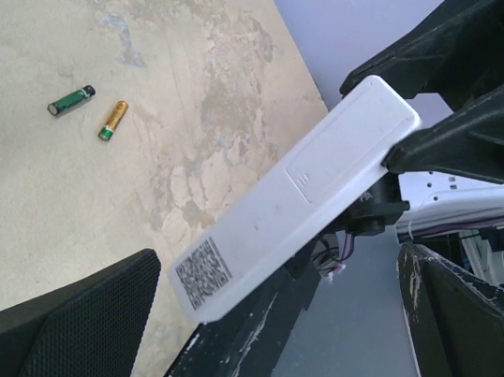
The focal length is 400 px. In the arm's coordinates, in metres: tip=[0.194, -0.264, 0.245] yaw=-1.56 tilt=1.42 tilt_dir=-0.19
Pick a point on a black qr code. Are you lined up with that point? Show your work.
Black qr code: at (203, 272)
Spot straight below the gripper: (12, 313)
Offset right in the picture ≈ 0.021 m
Offset up in the picture ≈ 0.007 m
Picture right, in the arm's axes = (cos(yaw), sin(yaw)) = (cos(-1.56), sin(-1.56)) = (0.011, -1.000)
Picture up, in the arm's axes = (-sin(yaw), cos(yaw)) = (1.000, 0.011)
Move = offset right × picture right + offset up × picture up = 0.021 × (0.011, -1.000) + 0.007 × (1.000, 0.011) = (0.007, -0.021) m
New position = tip + move = (0.194, -0.264) + (0.007, -0.021) = (0.201, -0.285) m
Length of the move = √(0.007² + (-0.021)²) = 0.022 m
Lined up (within 0.02 m)? 0.022 ≥ 0.02, so no
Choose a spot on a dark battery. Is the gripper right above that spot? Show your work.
Dark battery: at (79, 96)
Spot straight below the gripper: (12, 313)
Offset right in the picture ≈ -0.007 m (measured in the arm's xy plane; from this camera angle, the point appears right of the landing spot)
Offset up in the picture ≈ 0.176 m
Picture right, in the arm's axes = (cos(yaw), sin(yaw)) = (cos(-1.56), sin(-1.56)) = (0.011, -1.000)
Picture up, in the arm's axes = (-sin(yaw), cos(yaw)) = (1.000, 0.011)
Move = offset right × picture right + offset up × picture up = -0.007 × (0.011, -1.000) + 0.176 × (1.000, 0.011) = (0.176, 0.009) m
New position = tip + move = (0.194, -0.264) + (0.176, 0.009) = (0.370, -0.255) m
Length of the move = √(0.176² + 0.009²) = 0.176 m
Lined up (within 0.02 m)? 0.176 ≥ 0.02, so no
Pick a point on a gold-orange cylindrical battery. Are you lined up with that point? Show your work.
Gold-orange cylindrical battery: at (107, 132)
Spot straight below the gripper: (12, 313)
Offset right in the picture ≈ 0.024 m
Offset up in the picture ≈ 0.158 m
Picture right, in the arm's axes = (cos(yaw), sin(yaw)) = (cos(-1.56), sin(-1.56)) = (0.011, -1.000)
Picture up, in the arm's axes = (-sin(yaw), cos(yaw)) = (1.000, 0.011)
Move = offset right × picture right + offset up × picture up = 0.024 × (0.011, -1.000) + 0.158 × (1.000, 0.011) = (0.158, -0.022) m
New position = tip + move = (0.194, -0.264) + (0.158, -0.022) = (0.352, -0.286) m
Length of the move = √(0.158² + (-0.022)²) = 0.160 m
Lined up (within 0.02 m)? 0.160 ≥ 0.02, so no
